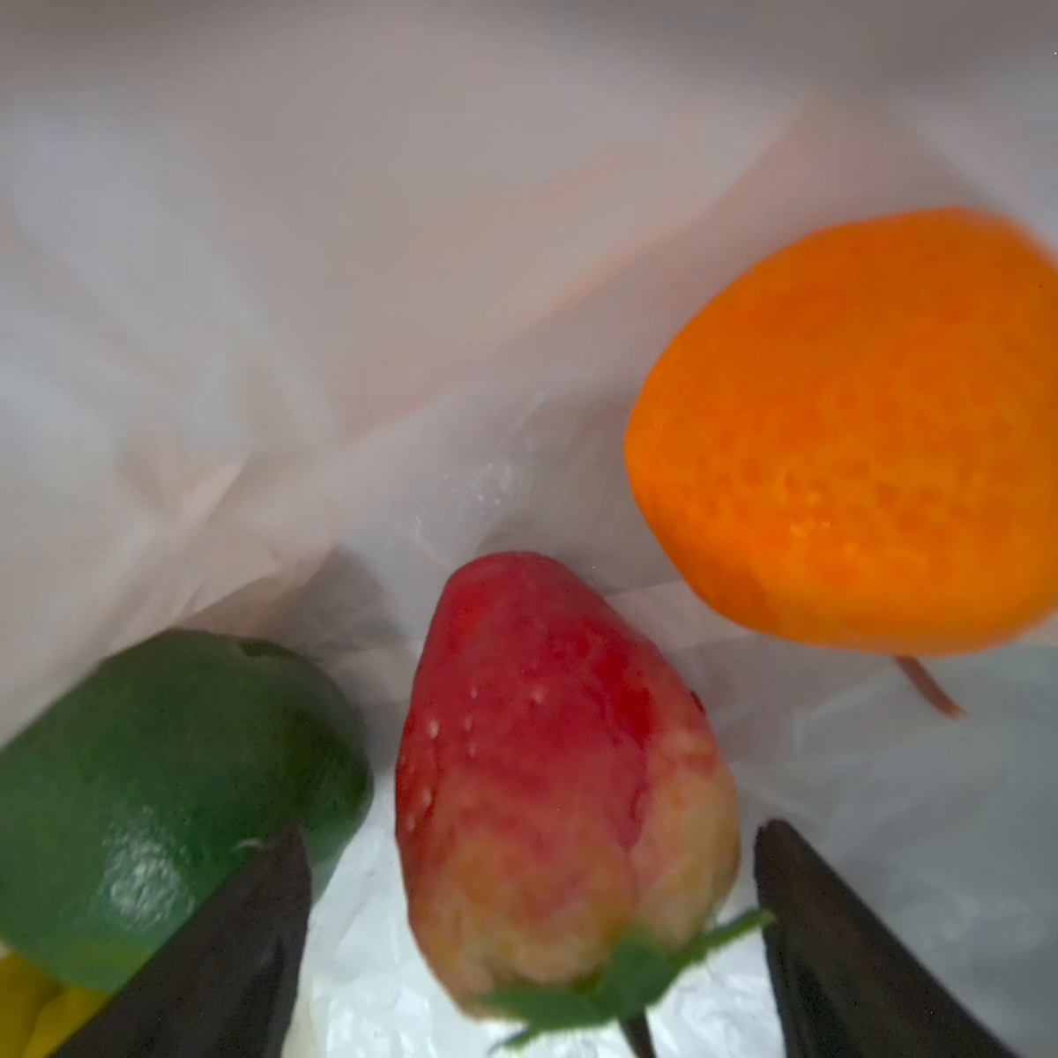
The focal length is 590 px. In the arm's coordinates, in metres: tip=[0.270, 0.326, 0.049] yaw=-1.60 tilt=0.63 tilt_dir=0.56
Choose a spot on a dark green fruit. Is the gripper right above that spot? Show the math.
Dark green fruit: pixel (200, 747)
Where the gripper would land: (538, 858)
Offset right in the image ≈ -0.064 m
Offset up in the image ≈ 0.011 m
Image right, in the arm's axes = (cos(yaw), sin(yaw)) = (cos(-1.60), sin(-1.60)) = (-0.029, -1.000)
Image up, in the arm's axes = (-sin(yaw), cos(yaw)) = (1.000, -0.029)
Move = offset right · image right + offset up · image up = -0.064 · (-0.029, -1.000) + 0.011 · (1.000, -0.029) = (0.013, 0.064) m
New position = tip + move = (0.270, 0.326) + (0.013, 0.064) = (0.283, 0.390) m
Length of the move = √(0.013² + 0.064²) = 0.065 m
Lined up (within 0.02 m)? 0.065 ≥ 0.02, so no
